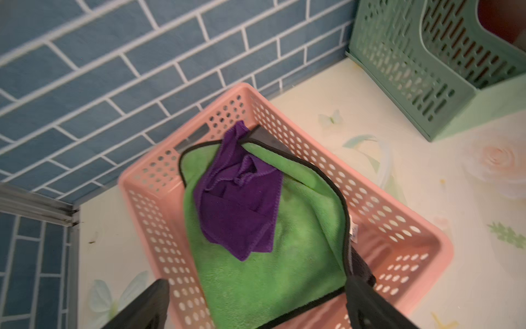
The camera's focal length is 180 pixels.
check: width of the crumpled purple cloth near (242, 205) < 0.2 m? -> Yes
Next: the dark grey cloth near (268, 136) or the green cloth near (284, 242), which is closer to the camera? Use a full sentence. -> For the dark grey cloth near (268, 136) versus the green cloth near (284, 242), closer to the camera is the green cloth.
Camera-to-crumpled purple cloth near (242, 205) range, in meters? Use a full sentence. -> The camera is separated from the crumpled purple cloth near (242, 205) by 0.288 m.
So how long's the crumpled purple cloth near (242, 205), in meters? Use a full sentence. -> End to end, the crumpled purple cloth near (242, 205) spans about 0.200 m.
